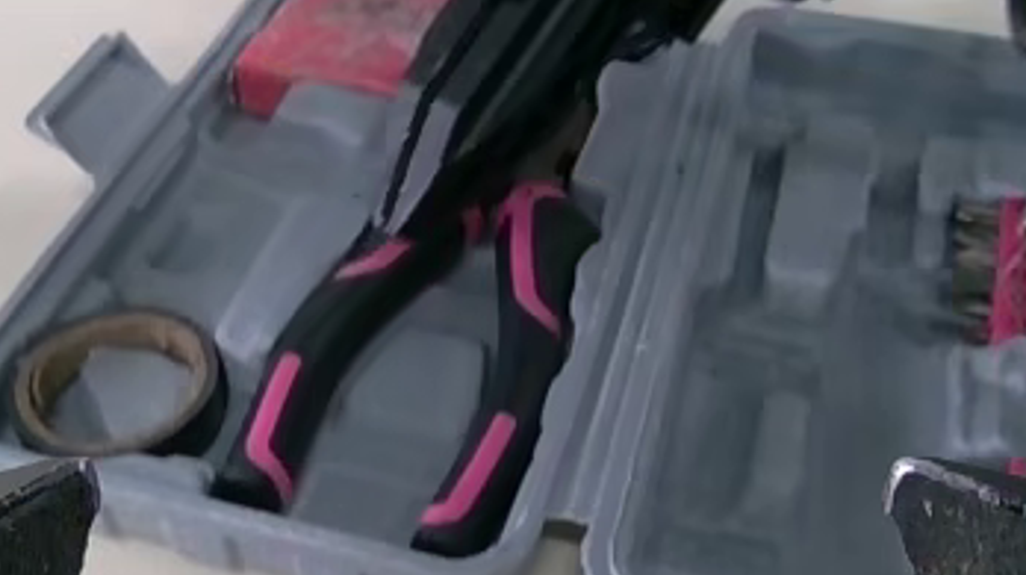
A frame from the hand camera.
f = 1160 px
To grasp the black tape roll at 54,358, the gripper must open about 0.04 m.
